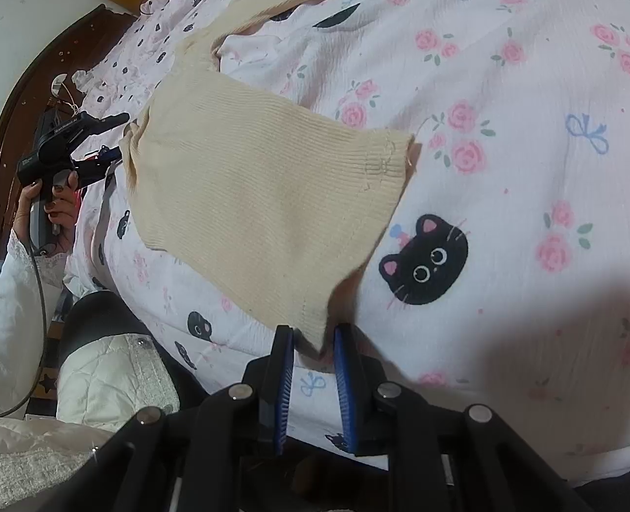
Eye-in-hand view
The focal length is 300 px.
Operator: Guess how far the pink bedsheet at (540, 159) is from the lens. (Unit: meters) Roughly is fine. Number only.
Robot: 0.08
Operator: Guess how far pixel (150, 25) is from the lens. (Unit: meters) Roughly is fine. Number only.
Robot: 0.72
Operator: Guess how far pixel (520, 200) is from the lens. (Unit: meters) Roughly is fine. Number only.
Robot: 0.09
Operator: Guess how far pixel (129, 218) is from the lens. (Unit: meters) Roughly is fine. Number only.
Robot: 0.27
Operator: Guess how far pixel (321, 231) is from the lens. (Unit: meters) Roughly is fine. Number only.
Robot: 0.14
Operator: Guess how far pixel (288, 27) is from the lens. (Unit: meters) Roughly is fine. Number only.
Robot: 0.20
